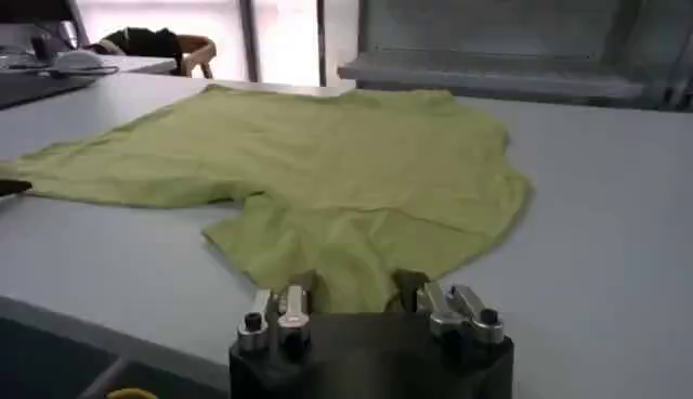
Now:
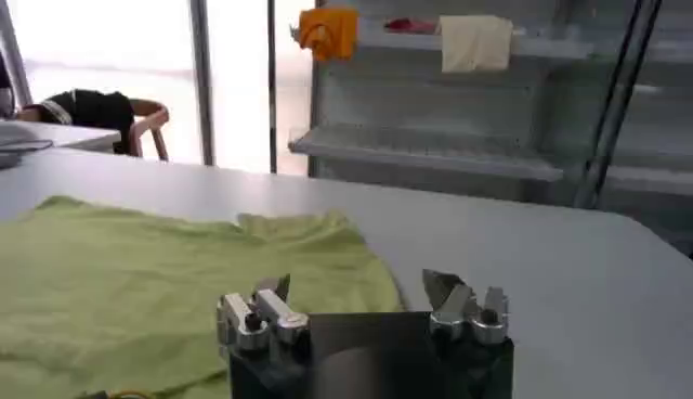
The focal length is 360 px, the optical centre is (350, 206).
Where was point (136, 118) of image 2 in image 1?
[185, 55]
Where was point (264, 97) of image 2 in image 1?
[311, 27]
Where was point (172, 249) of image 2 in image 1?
[245, 144]
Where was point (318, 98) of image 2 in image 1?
[367, 21]
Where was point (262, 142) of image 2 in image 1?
[308, 75]
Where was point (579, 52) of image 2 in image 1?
out of view
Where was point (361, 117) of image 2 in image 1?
[412, 41]
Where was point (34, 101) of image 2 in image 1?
[91, 41]
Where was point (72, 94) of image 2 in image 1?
[124, 33]
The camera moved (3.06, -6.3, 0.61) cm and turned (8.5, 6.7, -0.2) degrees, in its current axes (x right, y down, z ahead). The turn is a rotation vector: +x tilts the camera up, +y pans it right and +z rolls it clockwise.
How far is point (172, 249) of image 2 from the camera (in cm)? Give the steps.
In image 1: (245, 144)
Lens distortion: small
Without the rotation = (245, 144) rotated by (-8.5, -6.7, 0.2) degrees = (200, 196)
Parallax in y = 196 - 249 = -53 px
Pixels from centre = 196 - 206 = -10 px
Depth = (focal length * move down - pixels from centre * move ahead) / parallax = (360 * (-6.3) - (-10) * 0.61) / (-53) = (-2268 - (-6.1)) / (-53) = -2261.9 / (-53) = 42.7 cm
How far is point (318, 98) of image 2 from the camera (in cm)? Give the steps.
In image 1: (367, 21)
Lens distortion: small
Without the rotation = (367, 21) rotated by (-8.5, -6.7, 0.2) degrees = (326, 84)
Parallax in y = 84 - 98 = -14 px
Pixels from centre = 84 - 206 = -122 px
Depth = (focal length * move down - pixels from centre * move ahead) / parallax = (360 * (-6.3) - (-122) * 0.61) / (-14) = (-2268 - (-74.42)) / (-14) = -2193.58 / (-14) = 156.7 cm
